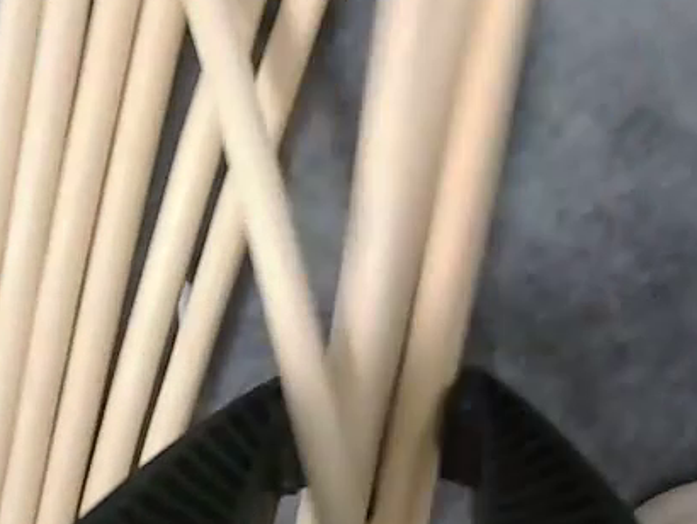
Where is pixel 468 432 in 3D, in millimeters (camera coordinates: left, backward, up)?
(-18, -112, -25)

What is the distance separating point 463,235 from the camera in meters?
0.112

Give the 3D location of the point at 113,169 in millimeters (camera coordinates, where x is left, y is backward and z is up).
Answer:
(33, -110, 13)

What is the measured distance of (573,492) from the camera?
0.318ft

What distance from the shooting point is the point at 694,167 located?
11.2 cm

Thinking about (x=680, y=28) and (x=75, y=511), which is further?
(x=75, y=511)

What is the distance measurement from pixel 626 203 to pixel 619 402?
33 millimetres

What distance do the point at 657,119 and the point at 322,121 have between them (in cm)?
4.8

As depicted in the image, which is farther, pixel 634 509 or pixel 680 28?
pixel 634 509

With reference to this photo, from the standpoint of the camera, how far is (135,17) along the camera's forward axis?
0.105 metres

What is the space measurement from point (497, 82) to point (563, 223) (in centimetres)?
2.4

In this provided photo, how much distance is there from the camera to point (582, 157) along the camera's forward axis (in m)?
0.111

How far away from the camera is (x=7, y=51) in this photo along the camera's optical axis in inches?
4.09

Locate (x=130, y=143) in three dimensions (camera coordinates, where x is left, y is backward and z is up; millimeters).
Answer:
(30, -108, 16)

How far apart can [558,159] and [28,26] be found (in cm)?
7.5

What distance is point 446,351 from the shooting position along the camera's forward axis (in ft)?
0.386

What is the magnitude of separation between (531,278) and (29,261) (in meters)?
0.074

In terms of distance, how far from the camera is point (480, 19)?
0.105m

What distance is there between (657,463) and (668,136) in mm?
55

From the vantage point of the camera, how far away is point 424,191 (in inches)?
4.36

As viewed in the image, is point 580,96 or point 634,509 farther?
point 634,509
